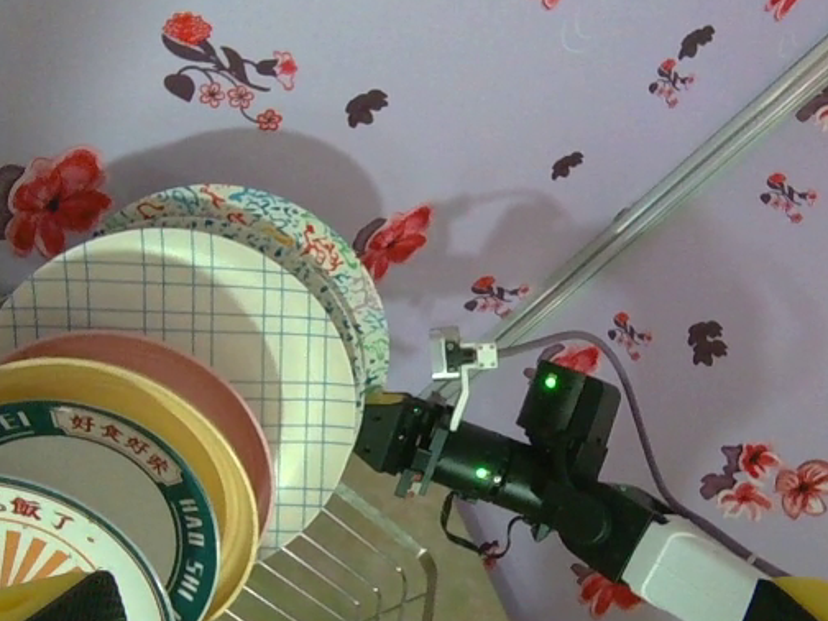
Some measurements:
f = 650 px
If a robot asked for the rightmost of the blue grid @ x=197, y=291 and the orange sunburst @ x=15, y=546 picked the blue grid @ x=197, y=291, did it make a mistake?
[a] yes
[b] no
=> [b] no
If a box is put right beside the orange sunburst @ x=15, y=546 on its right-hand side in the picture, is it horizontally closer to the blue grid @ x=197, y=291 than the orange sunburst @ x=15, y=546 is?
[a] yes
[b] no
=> [a] yes
